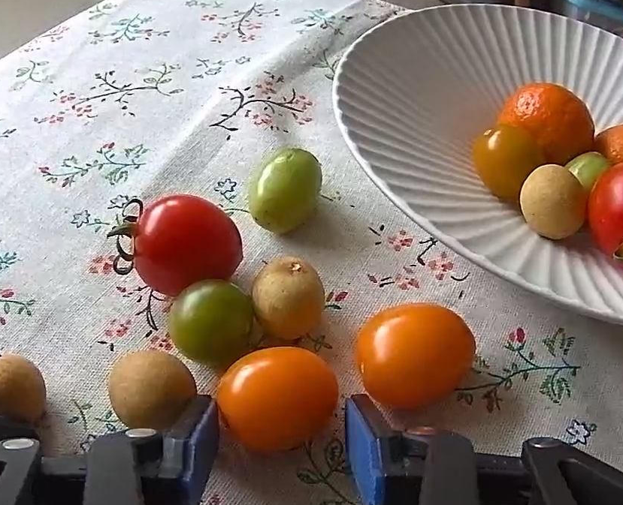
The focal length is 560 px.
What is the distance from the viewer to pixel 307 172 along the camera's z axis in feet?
0.69

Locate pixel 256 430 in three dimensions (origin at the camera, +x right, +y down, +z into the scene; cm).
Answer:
(-1.5, 4.8, 14.6)

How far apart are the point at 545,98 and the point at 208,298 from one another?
0.16 m

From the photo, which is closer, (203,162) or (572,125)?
(572,125)

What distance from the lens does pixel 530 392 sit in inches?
6.80

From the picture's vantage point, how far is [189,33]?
329 mm

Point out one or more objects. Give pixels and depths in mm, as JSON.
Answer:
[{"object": "white ribbed bowl", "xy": [405, 83], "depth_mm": 240}, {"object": "red tomato", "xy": [187, 244], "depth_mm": 178}, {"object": "orange tomato", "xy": [277, 397], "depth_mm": 147}, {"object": "pale green fruit", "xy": [285, 189], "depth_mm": 205}, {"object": "dark green tomato", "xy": [209, 320], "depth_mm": 167}]

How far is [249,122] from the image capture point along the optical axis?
0.26 metres

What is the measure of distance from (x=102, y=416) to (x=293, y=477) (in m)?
0.06

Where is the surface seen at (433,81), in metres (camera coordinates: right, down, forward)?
(0.057, -0.080, 0.248)

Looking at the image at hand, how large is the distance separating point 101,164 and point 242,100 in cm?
7.5

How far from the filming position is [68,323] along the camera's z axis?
18.7cm

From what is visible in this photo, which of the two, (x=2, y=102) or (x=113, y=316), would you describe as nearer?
(x=113, y=316)

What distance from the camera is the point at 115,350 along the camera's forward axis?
0.592 ft

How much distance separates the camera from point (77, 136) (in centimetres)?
25.8

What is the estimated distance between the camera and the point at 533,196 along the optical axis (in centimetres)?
18.8

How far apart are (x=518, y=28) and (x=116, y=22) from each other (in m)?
0.26

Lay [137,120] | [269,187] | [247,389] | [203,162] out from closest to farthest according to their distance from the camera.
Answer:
[247,389]
[269,187]
[203,162]
[137,120]
